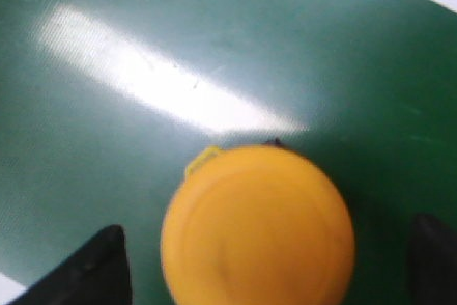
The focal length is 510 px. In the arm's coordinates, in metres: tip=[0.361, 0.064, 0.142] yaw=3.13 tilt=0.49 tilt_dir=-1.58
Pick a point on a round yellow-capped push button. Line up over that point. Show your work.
Round yellow-capped push button: pixel (258, 245)
Where the gripper would land: (277, 260)
Error right in the image ≈ -0.004 m
Error up in the image ≈ 0.004 m
Image right, in the arm's axes = (cos(yaw), sin(yaw)) = (cos(3.13), sin(3.13)) = (-1.000, 0.012)
Image up, in the arm's axes = (-sin(yaw), cos(yaw)) = (-0.012, -1.000)
Move = error right × image right + error up × image up = -0.004 × (-1.000, 0.012) + 0.004 × (-0.012, -1.000) = (0.004, -0.004) m
Goal = tip + move = (0.361, 0.064) + (0.004, -0.004) = (0.365, 0.060) m
Length of the move = √(0.004² + (-0.004)²) = 0.006 m
Lined up before the move (within 0.02 m)? 0.006 < 0.02, so yes
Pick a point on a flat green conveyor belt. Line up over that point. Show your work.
Flat green conveyor belt: pixel (423, 111)
Where the gripper would land: (277, 260)
Error right in the image ≈ 0.051 m
Error up in the image ≈ 0.041 m
Image right, in the arm's axes = (cos(yaw), sin(yaw)) = (cos(3.13), sin(3.13)) = (-1.000, 0.012)
Image up, in the arm's axes = (-sin(yaw), cos(yaw)) = (-0.012, -1.000)
Move = error right × image right + error up × image up = 0.051 × (-1.000, 0.012) + 0.041 × (-0.012, -1.000) = (-0.051, -0.040) m
Goal = tip + move = (0.361, 0.064) + (-0.051, -0.040) = (0.310, 0.024) m
Length of the move = √((-0.051)² + (-0.040)²) = 0.065 m
Lined up before the move (within 0.02 m)? 0.065 ≥ 0.02, so no
